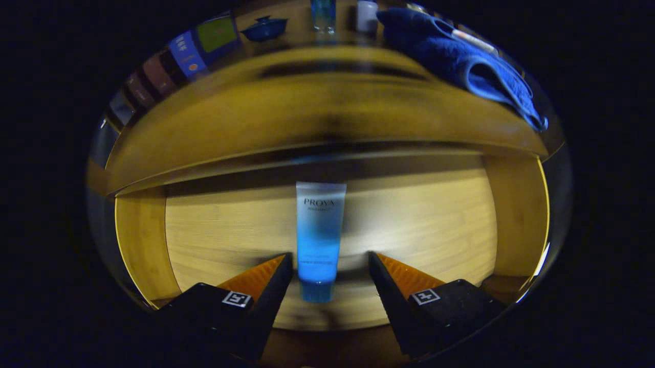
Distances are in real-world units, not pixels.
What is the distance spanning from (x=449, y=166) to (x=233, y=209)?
0.26 meters

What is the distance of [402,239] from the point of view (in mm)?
151

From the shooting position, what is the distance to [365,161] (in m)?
0.17

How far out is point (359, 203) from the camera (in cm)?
16.0

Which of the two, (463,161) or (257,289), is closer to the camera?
(257,289)

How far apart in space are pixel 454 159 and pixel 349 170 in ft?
0.46

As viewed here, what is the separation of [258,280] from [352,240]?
94 mm

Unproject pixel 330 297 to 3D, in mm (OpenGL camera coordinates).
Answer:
(0, -116, -129)

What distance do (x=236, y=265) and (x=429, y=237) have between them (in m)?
0.21

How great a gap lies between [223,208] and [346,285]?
163mm

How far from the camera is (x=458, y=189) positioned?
6.32 inches

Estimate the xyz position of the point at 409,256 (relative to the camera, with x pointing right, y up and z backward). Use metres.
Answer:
(0.081, -0.078, -0.147)

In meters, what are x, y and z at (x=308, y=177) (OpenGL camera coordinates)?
(-0.023, 0.015, -0.165)

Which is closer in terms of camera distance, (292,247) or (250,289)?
(250,289)

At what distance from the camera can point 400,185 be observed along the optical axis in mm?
163

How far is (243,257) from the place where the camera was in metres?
0.15

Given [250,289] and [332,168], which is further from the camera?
[332,168]

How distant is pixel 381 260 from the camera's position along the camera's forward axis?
12.9 cm

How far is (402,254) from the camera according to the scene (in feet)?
0.49

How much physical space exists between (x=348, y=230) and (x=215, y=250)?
0.15 m

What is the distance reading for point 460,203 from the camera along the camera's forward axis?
157mm
